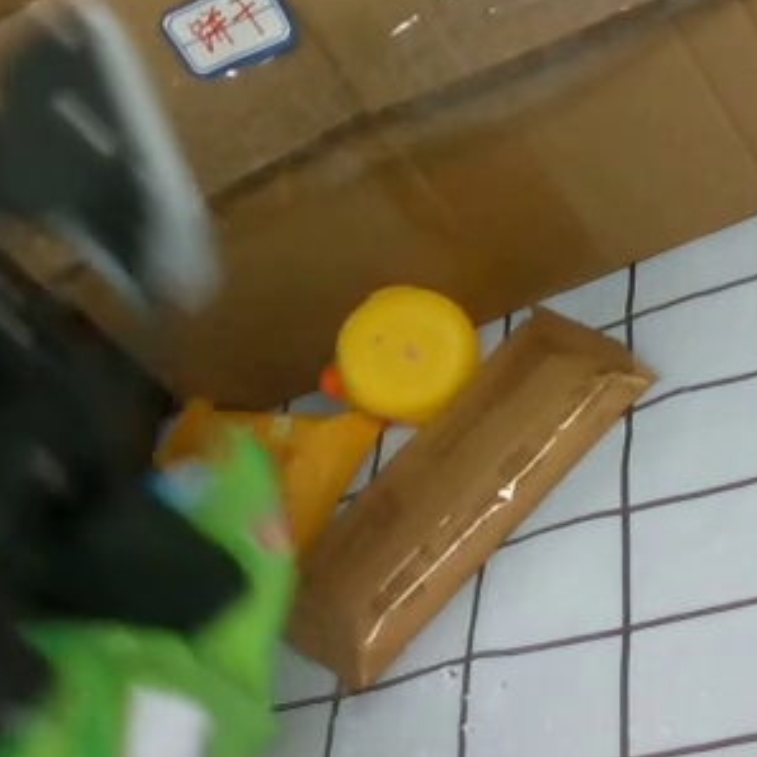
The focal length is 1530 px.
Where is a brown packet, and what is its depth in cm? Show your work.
Location: (557, 384)
Endpoints: (304, 654), (600, 337)
Apparent size = √((600 − 304)² + (654 − 337)²) = 434 px
Physical size ≈ 13.6 cm
Depth = focal length × physical size ÷ apparent size = 1530 × 13.6 ÷ 434 = 47.9 cm
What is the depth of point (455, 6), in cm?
43.3
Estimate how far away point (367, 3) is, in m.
0.436
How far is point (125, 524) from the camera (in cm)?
34.5
